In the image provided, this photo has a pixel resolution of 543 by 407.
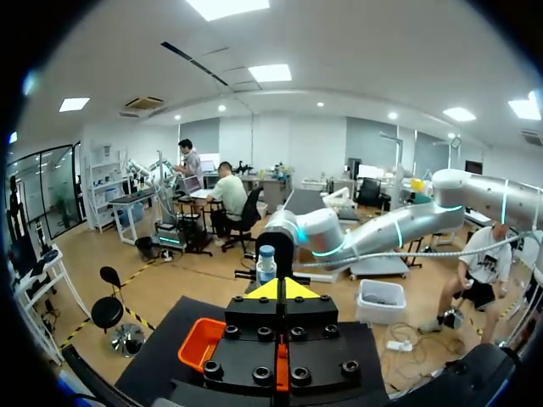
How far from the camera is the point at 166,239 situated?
220.3cm

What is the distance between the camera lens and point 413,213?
381 millimetres

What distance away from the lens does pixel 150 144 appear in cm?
410.2

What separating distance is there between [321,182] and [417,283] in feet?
8.149

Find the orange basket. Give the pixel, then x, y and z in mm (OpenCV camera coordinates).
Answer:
[201,342], at (-218, 366, 368)

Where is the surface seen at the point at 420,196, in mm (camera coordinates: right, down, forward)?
(1857, -205, 1849)

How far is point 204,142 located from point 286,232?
5765 millimetres

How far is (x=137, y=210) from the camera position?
3.139 meters

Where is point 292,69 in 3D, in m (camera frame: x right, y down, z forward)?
(0.185, -2.142, 2.074)

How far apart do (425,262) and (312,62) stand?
129.98 inches

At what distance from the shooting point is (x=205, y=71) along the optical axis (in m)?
1.889

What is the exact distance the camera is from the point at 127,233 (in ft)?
8.370

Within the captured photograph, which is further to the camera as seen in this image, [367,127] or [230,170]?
[367,127]

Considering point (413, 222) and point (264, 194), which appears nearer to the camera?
point (413, 222)

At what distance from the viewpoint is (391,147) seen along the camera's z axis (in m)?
4.369

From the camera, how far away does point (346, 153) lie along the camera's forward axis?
468.4cm

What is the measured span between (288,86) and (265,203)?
2431 millimetres

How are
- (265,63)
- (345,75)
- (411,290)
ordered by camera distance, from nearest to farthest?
(411,290)
(265,63)
(345,75)
